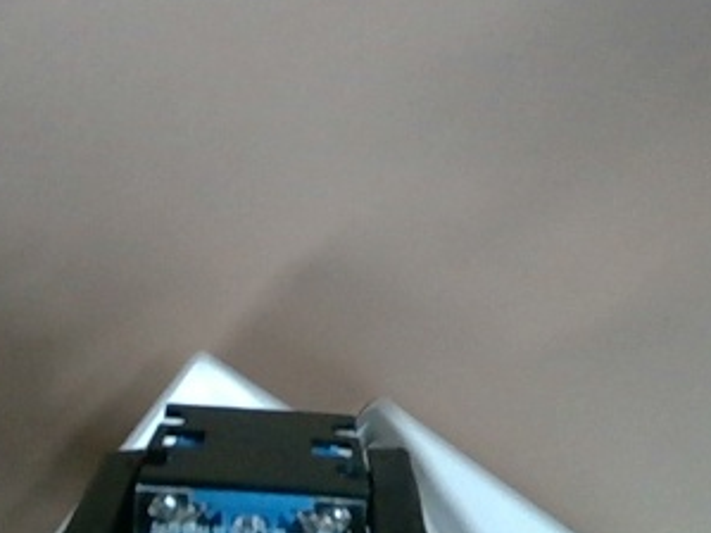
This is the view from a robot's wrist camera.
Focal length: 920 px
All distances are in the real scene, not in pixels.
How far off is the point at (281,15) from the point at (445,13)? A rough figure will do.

About 7cm, straight-line.

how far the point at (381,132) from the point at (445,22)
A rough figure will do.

About 6cm.

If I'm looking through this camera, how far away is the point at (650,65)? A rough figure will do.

The depth is 44cm.

